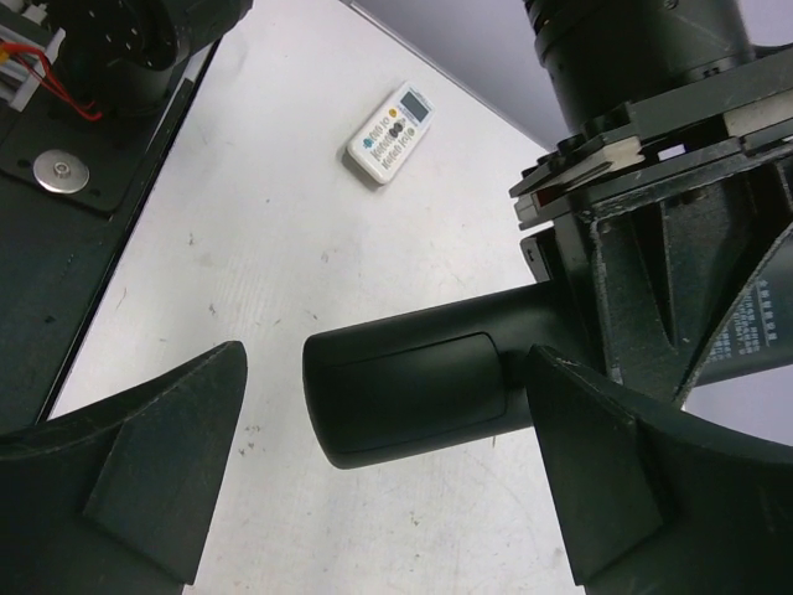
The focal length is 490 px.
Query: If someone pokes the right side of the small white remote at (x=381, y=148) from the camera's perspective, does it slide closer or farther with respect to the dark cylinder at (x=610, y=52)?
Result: farther
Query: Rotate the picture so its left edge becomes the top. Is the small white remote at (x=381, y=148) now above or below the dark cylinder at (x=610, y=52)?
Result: above
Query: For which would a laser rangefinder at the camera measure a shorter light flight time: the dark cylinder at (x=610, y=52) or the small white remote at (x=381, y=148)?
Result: the dark cylinder
